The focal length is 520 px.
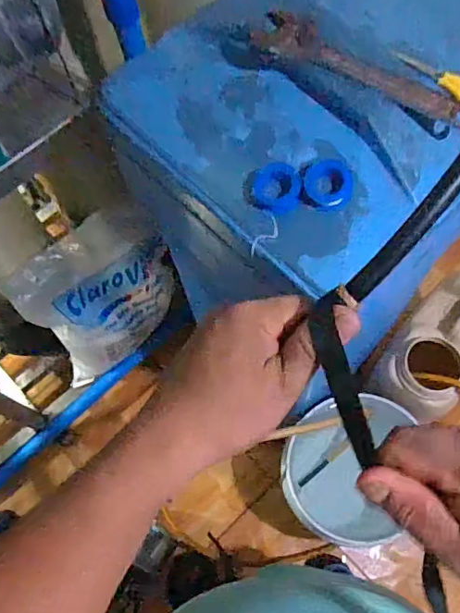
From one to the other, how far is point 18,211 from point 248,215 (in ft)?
1.84

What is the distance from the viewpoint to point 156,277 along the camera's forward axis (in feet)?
3.58

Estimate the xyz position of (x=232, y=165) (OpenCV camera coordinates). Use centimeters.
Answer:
(0.5, -14.2, 56.7)

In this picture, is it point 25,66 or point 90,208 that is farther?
point 90,208

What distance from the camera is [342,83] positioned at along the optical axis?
1.801 ft

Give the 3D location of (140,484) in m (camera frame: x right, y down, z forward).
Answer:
(-0.047, 0.093, 0.266)

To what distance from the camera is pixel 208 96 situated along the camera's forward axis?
0.60 m

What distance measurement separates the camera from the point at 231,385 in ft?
0.88

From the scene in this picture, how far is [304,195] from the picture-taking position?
1.743ft

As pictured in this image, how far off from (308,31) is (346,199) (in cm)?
16.8

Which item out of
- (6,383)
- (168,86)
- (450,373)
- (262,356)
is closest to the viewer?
(262,356)

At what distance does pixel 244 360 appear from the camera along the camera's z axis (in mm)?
270

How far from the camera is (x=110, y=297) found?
1018 millimetres

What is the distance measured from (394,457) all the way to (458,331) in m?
0.81

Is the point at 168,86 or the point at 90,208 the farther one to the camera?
the point at 90,208

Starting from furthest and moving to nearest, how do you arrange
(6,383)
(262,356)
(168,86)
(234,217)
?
(6,383) → (168,86) → (234,217) → (262,356)

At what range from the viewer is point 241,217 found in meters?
0.55

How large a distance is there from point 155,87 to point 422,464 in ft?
1.72

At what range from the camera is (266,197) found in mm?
542

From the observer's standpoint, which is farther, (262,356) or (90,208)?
(90,208)

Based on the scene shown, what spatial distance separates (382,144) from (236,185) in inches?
5.88

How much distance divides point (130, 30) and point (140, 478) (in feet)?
1.93

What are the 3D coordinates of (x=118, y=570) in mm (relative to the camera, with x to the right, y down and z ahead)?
(-60, 140, 266)
